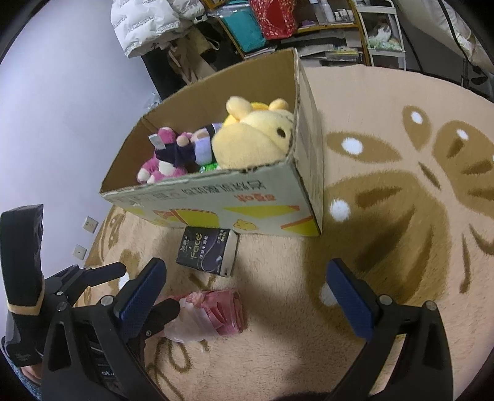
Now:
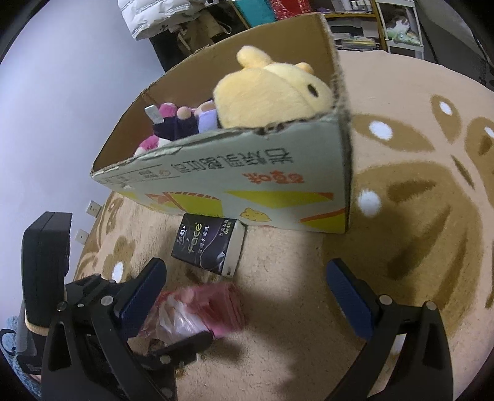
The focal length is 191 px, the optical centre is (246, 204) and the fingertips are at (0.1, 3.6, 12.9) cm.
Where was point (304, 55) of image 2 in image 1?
[281, 90]
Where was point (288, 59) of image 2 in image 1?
[267, 96]
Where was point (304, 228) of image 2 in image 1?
[285, 233]
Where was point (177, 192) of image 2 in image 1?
[182, 209]
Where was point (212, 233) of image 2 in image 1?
[211, 241]
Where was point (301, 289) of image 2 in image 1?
[286, 283]
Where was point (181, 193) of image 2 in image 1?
[186, 209]
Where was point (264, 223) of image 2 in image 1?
[253, 231]
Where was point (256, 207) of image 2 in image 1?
[245, 218]
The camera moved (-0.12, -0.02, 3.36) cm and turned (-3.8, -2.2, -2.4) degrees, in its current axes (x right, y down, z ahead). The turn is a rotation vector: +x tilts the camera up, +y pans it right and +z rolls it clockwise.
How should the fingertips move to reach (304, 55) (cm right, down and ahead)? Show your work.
Match in image 1: (281, 90)
Lens distortion: too large to triangulate
Depth ≈ 12.4 cm
Right of the camera ≈ 5.1 cm
Down from the camera ≈ -13.2 cm
From the fingertips = (right, down, depth) - fingertips = (5.1, -13.2, 12.4) - (0.1, 3.6, 12.9) = (5.0, -16.8, -0.5) cm
Between the fingers? no
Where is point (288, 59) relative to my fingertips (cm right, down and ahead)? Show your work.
Match in image 1: (267, 96)
Lens distortion: too large to triangulate
Depth ≈ 13.4 cm
Right of the camera ≈ 3.8 cm
Down from the camera ≈ -13.2 cm
From the fingertips = (right, down, depth) - fingertips = (3.8, -13.2, 13.4) - (0.1, 3.6, 12.9) = (3.7, -16.8, 0.5) cm
Between the fingers? no
